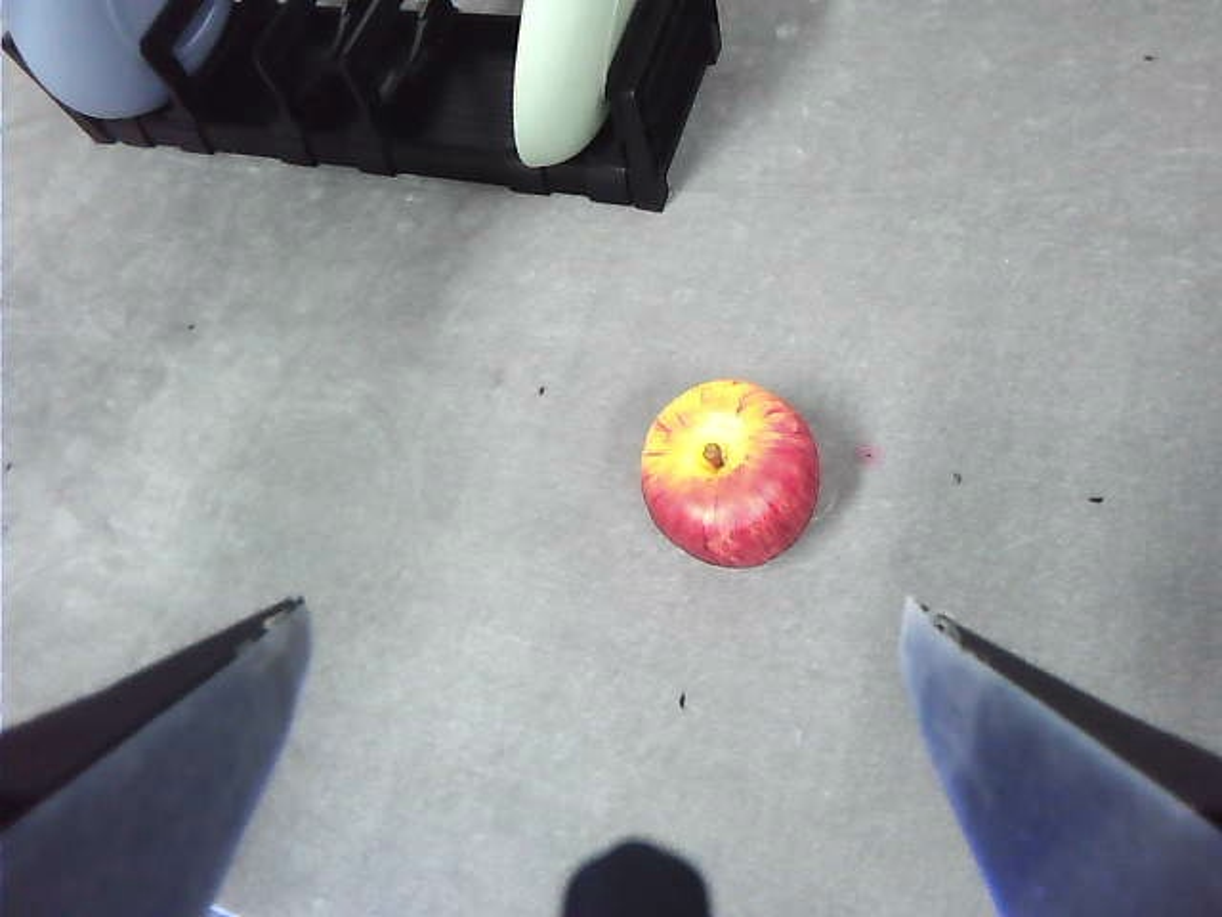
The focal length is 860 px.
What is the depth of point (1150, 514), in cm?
34.3
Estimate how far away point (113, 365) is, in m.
0.486
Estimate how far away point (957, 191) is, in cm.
42.4
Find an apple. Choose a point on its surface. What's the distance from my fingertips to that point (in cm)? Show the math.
Where the fingertips would meet: at (625, 621), depth ≈ 13.4 cm
Apple: at (730, 472), depth ≈ 32.2 cm
Forward = object depth - fingertip depth = 32.2 - 13.4 = 18.8 cm
Right of the fingertips ≈ 3.9 cm
Down from the fingertips ≈ -1.9 cm
Distance = √(forward² + right² + down²) = √(18.8² + 3.9² + (-1.9)²) = 19.3 cm
